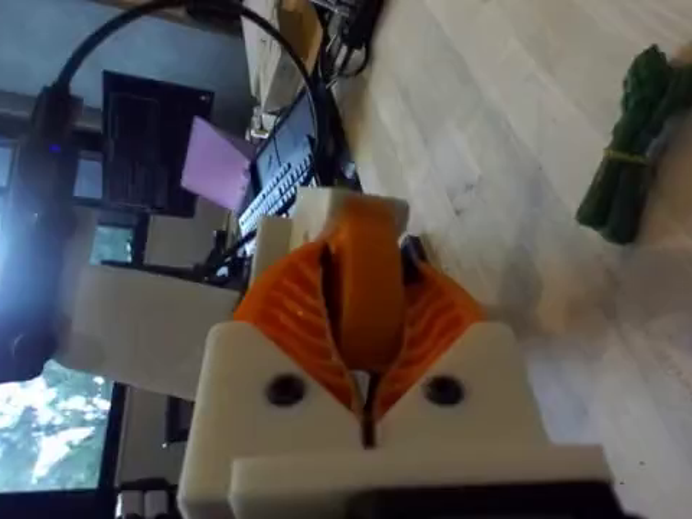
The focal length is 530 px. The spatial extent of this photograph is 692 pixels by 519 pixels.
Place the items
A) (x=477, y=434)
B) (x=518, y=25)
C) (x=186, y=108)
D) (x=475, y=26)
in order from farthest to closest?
1. (x=186, y=108)
2. (x=475, y=26)
3. (x=518, y=25)
4. (x=477, y=434)

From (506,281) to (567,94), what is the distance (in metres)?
0.138

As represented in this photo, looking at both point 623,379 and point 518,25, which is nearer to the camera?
point 623,379

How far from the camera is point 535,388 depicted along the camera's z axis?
1.147ft

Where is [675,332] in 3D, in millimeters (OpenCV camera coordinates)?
(166, 37, 263)

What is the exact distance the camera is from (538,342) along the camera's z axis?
0.354m

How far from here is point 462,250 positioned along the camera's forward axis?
1.484 ft

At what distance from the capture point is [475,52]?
474 millimetres

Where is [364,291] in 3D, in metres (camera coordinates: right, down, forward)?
(0.006, 0.011, 0.174)

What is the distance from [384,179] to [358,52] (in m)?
0.248

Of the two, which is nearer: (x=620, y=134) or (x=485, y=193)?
(x=620, y=134)

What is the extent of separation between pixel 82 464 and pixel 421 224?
308.5 cm

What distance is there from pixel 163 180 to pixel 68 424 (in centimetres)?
167.0

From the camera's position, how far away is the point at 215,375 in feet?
0.463

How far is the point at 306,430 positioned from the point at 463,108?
0.415 metres

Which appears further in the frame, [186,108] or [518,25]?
[186,108]

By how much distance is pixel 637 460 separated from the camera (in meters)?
0.274

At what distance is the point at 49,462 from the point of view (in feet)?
9.526

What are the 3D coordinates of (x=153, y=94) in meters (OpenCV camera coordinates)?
(-0.735, -0.632, 2.017)

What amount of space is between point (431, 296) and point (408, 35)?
523 millimetres

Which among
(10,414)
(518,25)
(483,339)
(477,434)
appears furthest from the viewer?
(10,414)

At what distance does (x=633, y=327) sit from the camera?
287 mm

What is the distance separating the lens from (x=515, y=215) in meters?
0.393
